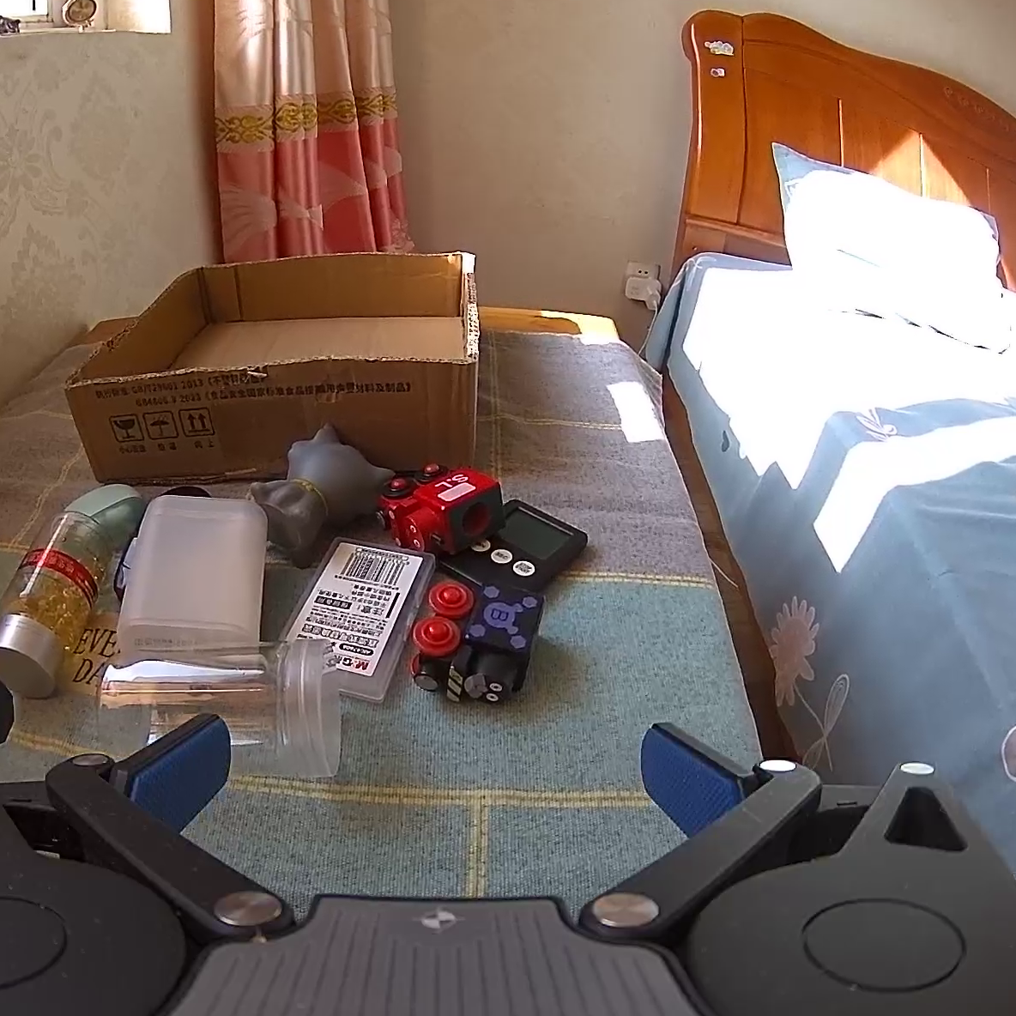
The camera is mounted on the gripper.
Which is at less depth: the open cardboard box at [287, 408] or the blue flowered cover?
the open cardboard box
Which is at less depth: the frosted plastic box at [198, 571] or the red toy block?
the frosted plastic box
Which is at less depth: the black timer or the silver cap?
the silver cap
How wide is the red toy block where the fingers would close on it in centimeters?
6.0 cm
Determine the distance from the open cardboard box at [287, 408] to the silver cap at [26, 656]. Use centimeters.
19.7 cm
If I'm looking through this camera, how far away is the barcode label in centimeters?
29.9 cm
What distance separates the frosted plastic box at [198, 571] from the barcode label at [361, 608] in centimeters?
7.8 cm
